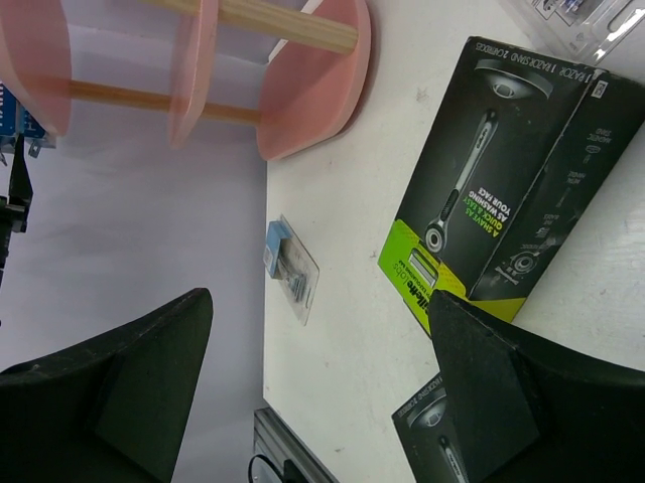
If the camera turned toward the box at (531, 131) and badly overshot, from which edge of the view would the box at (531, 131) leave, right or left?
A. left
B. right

A

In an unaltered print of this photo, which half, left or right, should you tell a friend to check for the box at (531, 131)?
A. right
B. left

A

